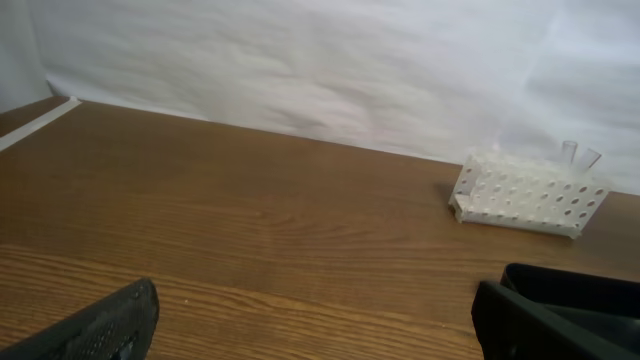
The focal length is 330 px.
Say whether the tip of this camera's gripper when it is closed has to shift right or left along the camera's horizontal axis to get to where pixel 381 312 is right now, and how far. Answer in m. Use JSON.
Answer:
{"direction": "right", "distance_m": 0.065}

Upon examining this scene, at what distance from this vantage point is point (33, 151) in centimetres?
46.4

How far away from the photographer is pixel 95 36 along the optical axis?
23.25 inches

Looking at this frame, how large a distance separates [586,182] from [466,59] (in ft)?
0.852

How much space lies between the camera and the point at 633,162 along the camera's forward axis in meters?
0.599

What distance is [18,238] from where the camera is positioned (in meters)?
0.324

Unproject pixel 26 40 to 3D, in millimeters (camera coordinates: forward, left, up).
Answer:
(589, 525, 257)

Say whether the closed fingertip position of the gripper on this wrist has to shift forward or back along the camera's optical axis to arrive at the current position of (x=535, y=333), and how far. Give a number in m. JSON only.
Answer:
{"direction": "back", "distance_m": 0.028}

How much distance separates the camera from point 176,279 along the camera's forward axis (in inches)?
12.11

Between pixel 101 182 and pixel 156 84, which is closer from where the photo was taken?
pixel 101 182

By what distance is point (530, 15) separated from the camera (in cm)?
50.4

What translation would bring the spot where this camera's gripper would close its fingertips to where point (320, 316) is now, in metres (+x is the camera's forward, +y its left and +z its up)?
(0.199, -0.007, -0.088)

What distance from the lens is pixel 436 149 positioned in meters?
0.626

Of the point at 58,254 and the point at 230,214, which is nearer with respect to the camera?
the point at 58,254

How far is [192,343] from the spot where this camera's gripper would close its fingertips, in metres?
0.209

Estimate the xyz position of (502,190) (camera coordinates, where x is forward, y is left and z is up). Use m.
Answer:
(0.444, -0.261, -0.013)

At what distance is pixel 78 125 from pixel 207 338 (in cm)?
48.6

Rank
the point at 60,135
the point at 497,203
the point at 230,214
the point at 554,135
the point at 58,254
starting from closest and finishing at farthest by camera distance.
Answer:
the point at 58,254
the point at 230,214
the point at 497,203
the point at 60,135
the point at 554,135

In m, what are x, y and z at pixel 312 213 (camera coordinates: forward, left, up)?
(0.431, 0.001, -0.043)

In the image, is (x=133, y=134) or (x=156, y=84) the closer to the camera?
(x=133, y=134)

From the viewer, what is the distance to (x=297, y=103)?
61.1 centimetres

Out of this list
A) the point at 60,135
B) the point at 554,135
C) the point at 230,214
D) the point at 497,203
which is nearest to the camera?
the point at 230,214

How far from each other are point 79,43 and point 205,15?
258 millimetres

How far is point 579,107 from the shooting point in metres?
0.562

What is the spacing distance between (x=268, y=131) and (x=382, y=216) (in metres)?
0.305

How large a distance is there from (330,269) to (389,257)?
7.6 centimetres

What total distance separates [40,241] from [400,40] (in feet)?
1.825
